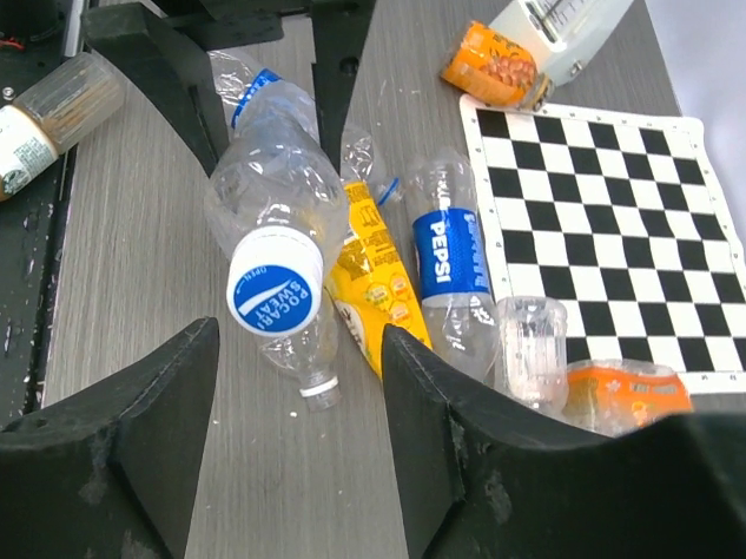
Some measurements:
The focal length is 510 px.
[request] is the claw on the left of the bottle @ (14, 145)?
[reply] No
[request] The bottle: which way does the cap @ (277, 264) have to move to get there, right or left?
[reply] Left
[request] With the cap @ (277, 264) as the destination, does the bottle travel closer to the camera or farther from the camera?
[reply] Closer
[request] In the image, is the bottle up or down from the cap @ (277, 264)?
[reply] Up
